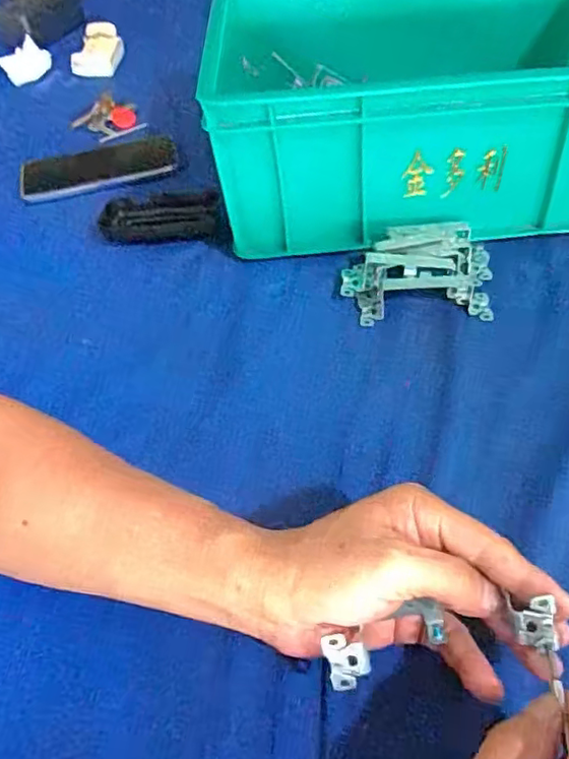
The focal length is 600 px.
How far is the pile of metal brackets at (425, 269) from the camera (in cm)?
49.9
